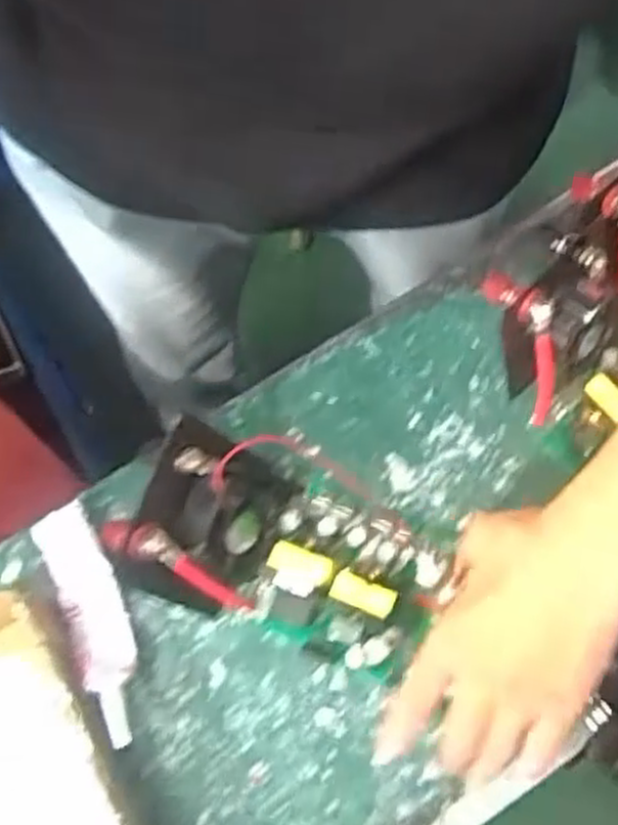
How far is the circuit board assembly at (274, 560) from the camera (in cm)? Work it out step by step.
Edge pixels: (146, 484), (438, 603)
Physical span ≈ 18.2 cm
Span in pixels = √((438 - 146)² + (603 - 484)²) = 315 px
Focal length ≈ 800 px
Depth = focal length × physical span / span in pixels = 800 × 18.2 / 315 = 46.2 cm
